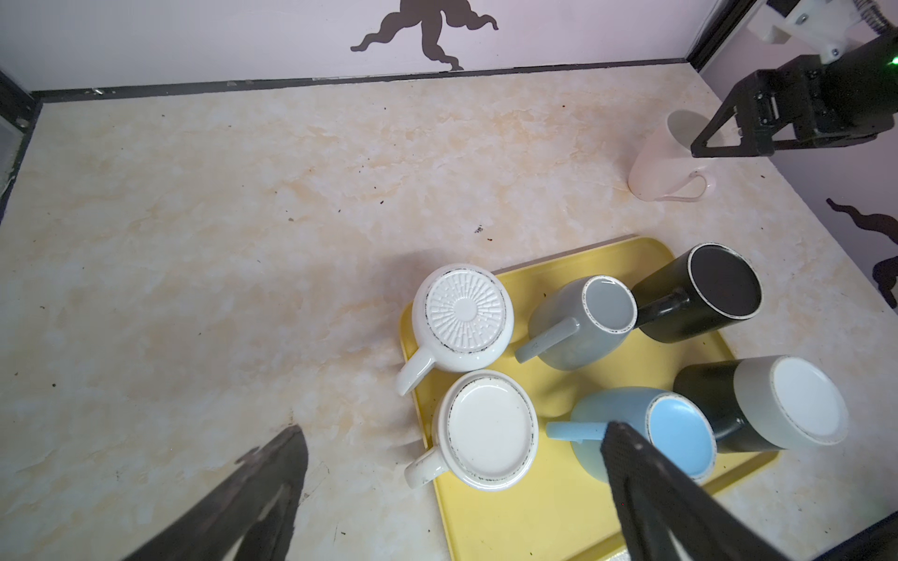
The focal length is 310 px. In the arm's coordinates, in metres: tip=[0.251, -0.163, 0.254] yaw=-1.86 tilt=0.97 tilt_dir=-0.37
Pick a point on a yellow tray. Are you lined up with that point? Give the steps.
Yellow tray: at (550, 519)
Going straight down, the gripper lands at: (423, 449)
Offset right in the picture ≈ 0.122 m
Offset up in the picture ≈ -0.055 m
Picture right, in the arm's axes = (cos(yaw), sin(yaw)) = (cos(-1.86), sin(-1.86)) = (-0.285, -0.958)
Picture up, in the arm's axes = (-sin(yaw), cos(yaw)) = (0.958, -0.285)
Move = offset right * picture right + offset up * picture up = 0.122 * (-0.285, -0.958) + (-0.055) * (0.958, -0.285) = (-0.087, -0.101) m
Goal = tip + move = (0.251, -0.163) + (-0.087, -0.101) = (0.164, -0.264) m
Distance to move = sqrt((-0.087)^2 + (-0.101)^2) = 0.133 m
Lined up (within 0.02 m)? 0.133 >= 0.02, so no
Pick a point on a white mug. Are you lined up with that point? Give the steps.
White mug: at (484, 429)
Going straight down, the gripper lands at: (423, 449)
Offset right in the picture ≈ 0.044 m
Offset up in the picture ≈ 0.013 m
Picture right, in the arm's axes = (cos(yaw), sin(yaw)) = (cos(-1.86), sin(-1.86)) = (-0.285, -0.958)
Picture up, in the arm's axes = (-sin(yaw), cos(yaw)) = (0.958, -0.285)
Move = offset right * picture right + offset up * picture up = 0.044 * (-0.285, -0.958) + 0.013 * (0.958, -0.285) = (0.000, -0.046) m
Goal = tip + move = (0.251, -0.163) + (0.000, -0.046) = (0.251, -0.209) m
Distance to move = sqrt(0.000^2 + (-0.046)^2) = 0.046 m
Lined up (within 0.02 m)? 0.046 >= 0.02, so no
